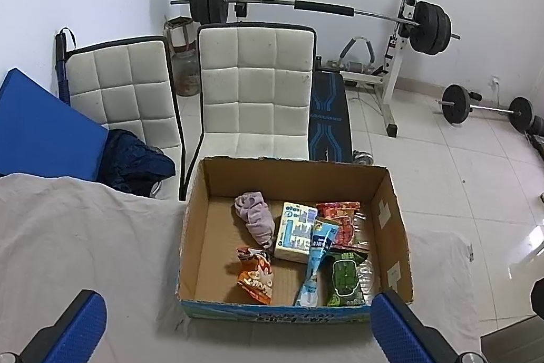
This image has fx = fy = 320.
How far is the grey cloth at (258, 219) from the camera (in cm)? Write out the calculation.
Actual span ≈ 10.0 cm
Endpoints: (244, 194), (272, 244)
Span in pixels = √((272 - 244)² + (244 - 194)²) = 57 px
Depth = focal length · actual span / span in pixels = 320 · 10.0 / 57 = 56.1 cm
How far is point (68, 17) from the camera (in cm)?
88.6
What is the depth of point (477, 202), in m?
1.499
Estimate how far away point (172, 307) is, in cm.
49.8
